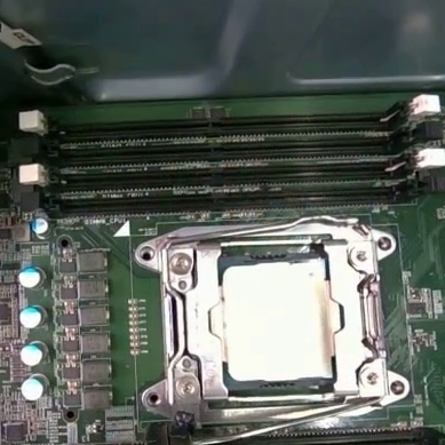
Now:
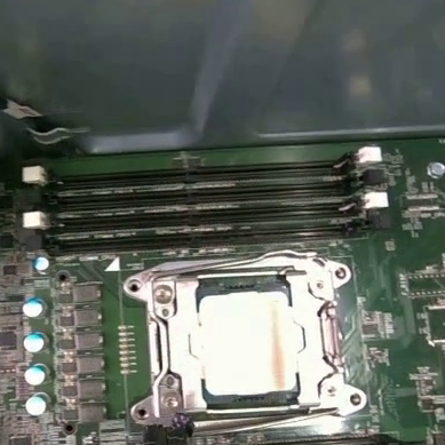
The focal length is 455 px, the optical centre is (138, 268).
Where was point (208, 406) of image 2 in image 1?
[230, 393]
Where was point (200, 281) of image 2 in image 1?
[223, 250]
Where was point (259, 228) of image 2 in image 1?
[291, 189]
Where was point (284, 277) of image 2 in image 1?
[320, 247]
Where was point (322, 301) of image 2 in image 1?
[362, 275]
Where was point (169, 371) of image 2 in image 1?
[186, 352]
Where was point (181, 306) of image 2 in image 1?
[201, 277]
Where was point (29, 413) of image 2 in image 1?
[24, 397]
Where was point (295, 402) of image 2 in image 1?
[330, 389]
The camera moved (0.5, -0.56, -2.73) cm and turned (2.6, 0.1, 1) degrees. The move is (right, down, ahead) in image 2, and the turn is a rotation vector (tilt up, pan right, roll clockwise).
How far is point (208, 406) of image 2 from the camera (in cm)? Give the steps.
Same point in image 1: (230, 393)
Lens distortion: small
Corrected for the turn = (230, 393) rotated by (-2.6, -0.1, -1) degrees = (233, 414)
Shift in x = 233 − 208 = 25 px
Pixels from centre = 233 − 138 = 95 px
Depth = (focal length × move right − pixels from centre × move ahead) / shift = (455 × 0.5 − 95 × (-2.73)) / 25 = (227.5 − (-259.35)) / 25 = 486.85 / 25 = 19.5 cm
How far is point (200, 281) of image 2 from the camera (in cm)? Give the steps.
Same point in image 1: (223, 250)
Lens distortion: small
Corrected for the turn = (223, 250) rotated by (-2.6, -0.1, -1) degrees = (222, 269)
Shift in x = 222 − 200 = 22 px
Pixels from centre = 222 − 138 = 84 px
Depth = (focal length × move right − pixels from centre × move ahead) / shift = (455 × 0.5 − 84 × (-2.73)) / 22 = (227.5 − (-229.32)) / 22 = 456.82 / 22 = 20.8 cm
